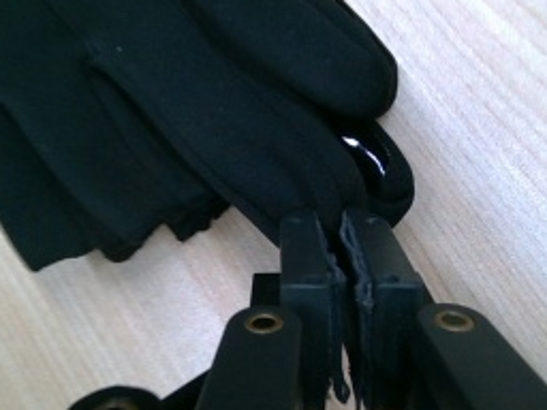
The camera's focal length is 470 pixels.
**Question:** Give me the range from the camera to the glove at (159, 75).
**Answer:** 11.6cm

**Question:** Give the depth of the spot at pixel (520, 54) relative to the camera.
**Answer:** 12.8cm

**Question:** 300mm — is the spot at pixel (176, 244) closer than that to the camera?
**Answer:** yes

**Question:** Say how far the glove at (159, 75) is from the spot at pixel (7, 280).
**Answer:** 7.7cm

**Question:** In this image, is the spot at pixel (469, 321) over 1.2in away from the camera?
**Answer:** yes

